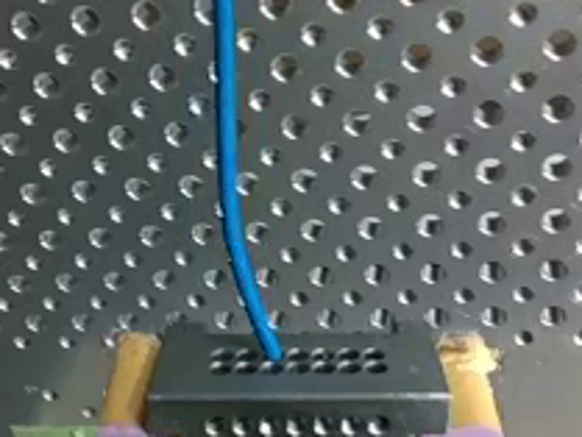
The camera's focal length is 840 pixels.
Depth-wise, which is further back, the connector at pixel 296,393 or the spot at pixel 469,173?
the spot at pixel 469,173

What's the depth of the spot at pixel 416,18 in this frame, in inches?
9.6 in

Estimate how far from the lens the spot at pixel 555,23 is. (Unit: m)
0.238 m

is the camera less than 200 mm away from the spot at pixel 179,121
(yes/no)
no

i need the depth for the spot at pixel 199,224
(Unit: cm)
29.6 cm

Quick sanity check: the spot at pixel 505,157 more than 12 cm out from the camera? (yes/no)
yes

